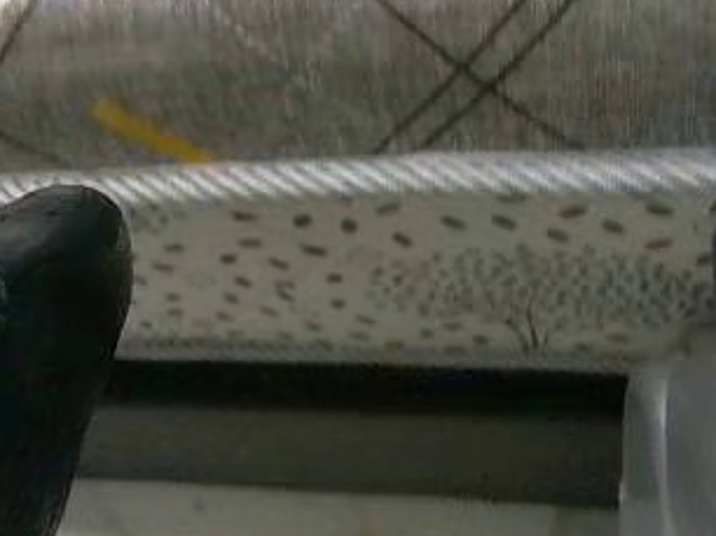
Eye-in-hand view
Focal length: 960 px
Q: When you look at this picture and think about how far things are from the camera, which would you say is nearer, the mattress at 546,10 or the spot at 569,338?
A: The mattress at 546,10.
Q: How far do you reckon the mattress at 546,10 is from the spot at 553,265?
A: 0.094 meters.
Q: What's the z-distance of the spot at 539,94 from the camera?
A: 0.214 meters.
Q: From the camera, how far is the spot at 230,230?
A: 0.277 meters.
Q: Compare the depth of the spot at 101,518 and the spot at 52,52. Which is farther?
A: The spot at 101,518.
